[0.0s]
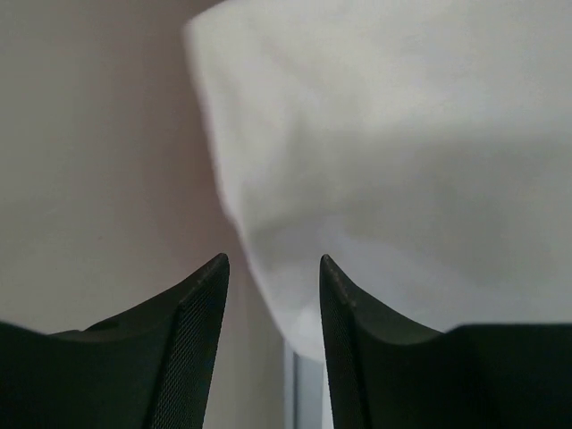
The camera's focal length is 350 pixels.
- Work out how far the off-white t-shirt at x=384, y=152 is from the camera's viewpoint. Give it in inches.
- 5.9 in
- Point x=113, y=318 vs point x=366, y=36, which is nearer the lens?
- point x=113, y=318
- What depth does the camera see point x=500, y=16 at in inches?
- 4.7 in
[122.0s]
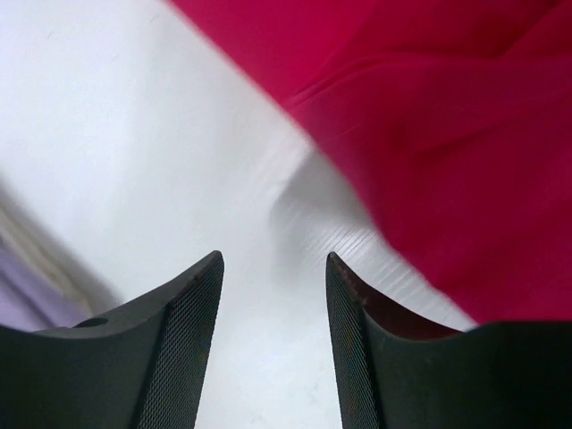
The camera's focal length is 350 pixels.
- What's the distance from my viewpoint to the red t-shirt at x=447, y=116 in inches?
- 5.3 in
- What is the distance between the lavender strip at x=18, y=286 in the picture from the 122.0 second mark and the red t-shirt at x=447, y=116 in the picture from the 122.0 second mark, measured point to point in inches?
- 11.5 in
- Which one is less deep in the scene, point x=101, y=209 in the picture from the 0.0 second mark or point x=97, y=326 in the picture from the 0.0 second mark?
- point x=97, y=326 in the picture from the 0.0 second mark
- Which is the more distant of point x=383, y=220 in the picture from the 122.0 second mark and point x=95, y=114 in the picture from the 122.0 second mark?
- point x=95, y=114 in the picture from the 122.0 second mark
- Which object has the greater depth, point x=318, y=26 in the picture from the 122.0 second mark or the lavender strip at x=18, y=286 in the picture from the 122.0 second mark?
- the lavender strip at x=18, y=286 in the picture from the 122.0 second mark
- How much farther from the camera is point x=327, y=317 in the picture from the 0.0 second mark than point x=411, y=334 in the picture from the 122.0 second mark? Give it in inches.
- 1.7 in
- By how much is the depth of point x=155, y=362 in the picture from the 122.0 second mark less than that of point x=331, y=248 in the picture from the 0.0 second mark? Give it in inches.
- 4.0 in
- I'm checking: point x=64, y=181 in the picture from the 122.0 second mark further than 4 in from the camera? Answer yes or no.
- yes
